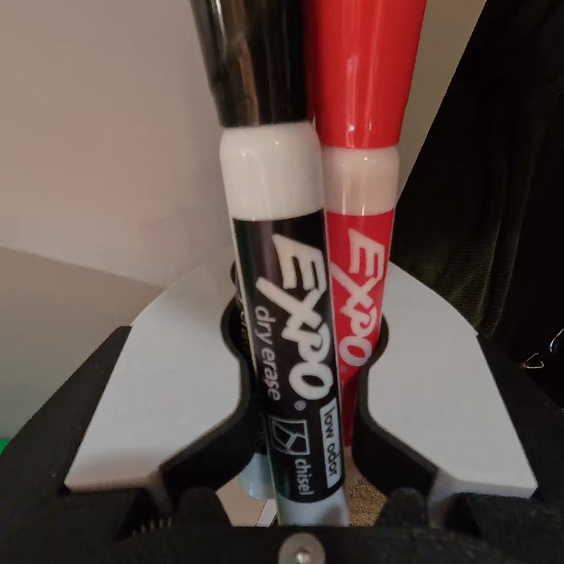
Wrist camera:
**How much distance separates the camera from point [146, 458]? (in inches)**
Around 2.6 inches

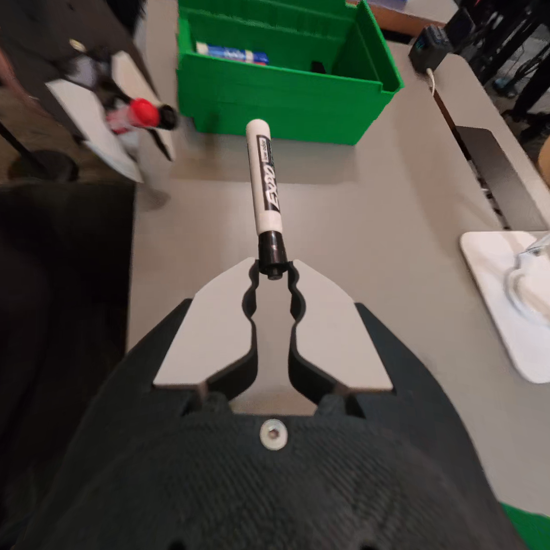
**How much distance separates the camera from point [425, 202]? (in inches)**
Around 15.2 inches

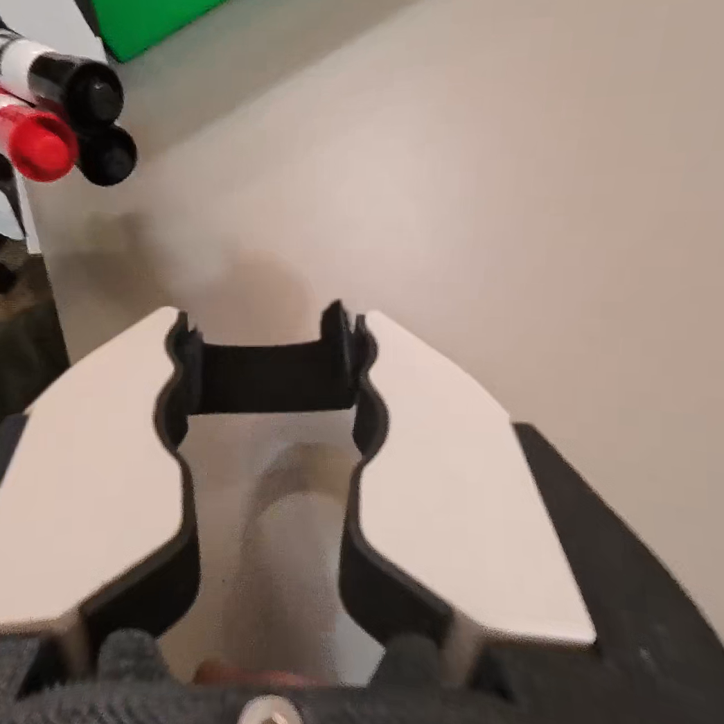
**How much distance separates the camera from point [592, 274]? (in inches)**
Around 7.7 inches

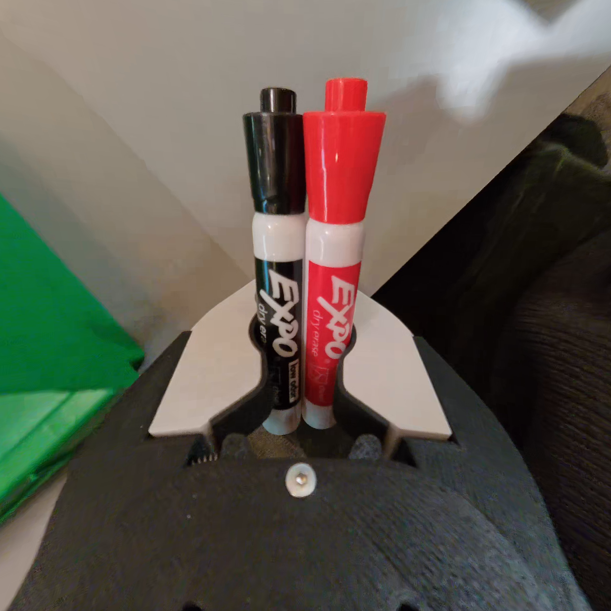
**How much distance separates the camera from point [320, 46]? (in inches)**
Around 7.3 inches

